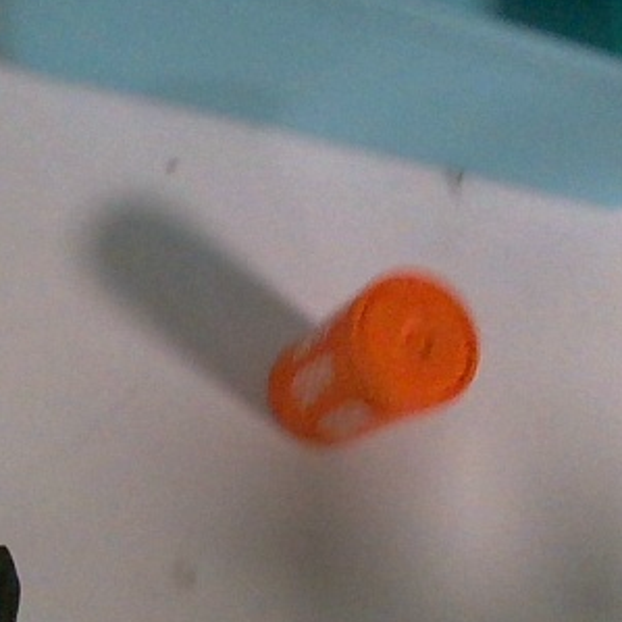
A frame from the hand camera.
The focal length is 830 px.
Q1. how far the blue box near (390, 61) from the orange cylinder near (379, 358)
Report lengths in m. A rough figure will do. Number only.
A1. 0.12

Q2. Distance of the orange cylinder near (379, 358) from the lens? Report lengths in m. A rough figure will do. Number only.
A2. 0.25

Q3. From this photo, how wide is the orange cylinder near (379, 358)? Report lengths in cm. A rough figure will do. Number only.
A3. 4

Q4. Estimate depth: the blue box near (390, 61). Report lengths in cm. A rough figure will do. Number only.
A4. 29

